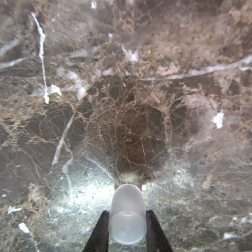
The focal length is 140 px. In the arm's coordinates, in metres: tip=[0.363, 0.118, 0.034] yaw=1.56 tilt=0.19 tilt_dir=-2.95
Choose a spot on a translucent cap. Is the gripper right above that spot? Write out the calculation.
Translucent cap: at (127, 202)
Spot straight below the gripper: (125, 207)
Offset right in the picture ≈ 0.002 m
Offset up in the picture ≈ 0.003 m
Picture right, in the arm's axes = (cos(yaw), sin(yaw)) = (cos(1.56), sin(1.56)) = (0.011, 1.000)
Picture up, in the arm's axes = (-sin(yaw), cos(yaw)) = (-1.000, 0.011)
Move = offset right * picture right + offset up * picture up = 0.002 * (0.011, 1.000) + 0.003 * (-1.000, 0.011) = (-0.003, 0.002) m
New position = tip + move = (0.363, 0.118) + (-0.003, 0.002) = (0.360, 0.120) m
Length of the move = sqrt((-0.003)^2 + 0.002^2) = 0.004 m
Lined up (within 0.02 m)? 0.004 < 0.02, so yes
